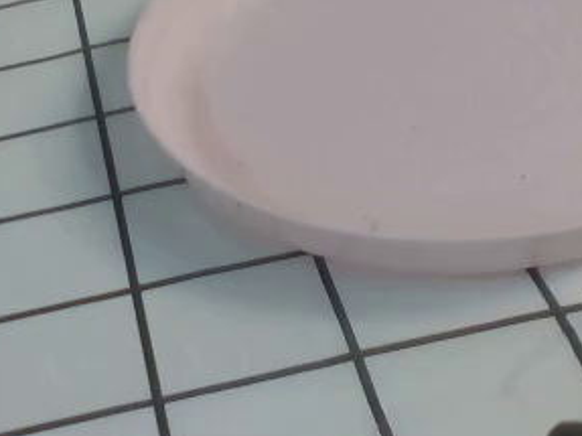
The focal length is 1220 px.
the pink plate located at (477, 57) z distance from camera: 15.0 in.
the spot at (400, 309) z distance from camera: 12.2 in.
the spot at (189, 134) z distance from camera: 14.4 in.
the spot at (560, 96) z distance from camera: 14.2 in.
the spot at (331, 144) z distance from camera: 14.1 in.
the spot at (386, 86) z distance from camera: 14.8 in.
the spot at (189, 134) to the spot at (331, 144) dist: 1.7 in.
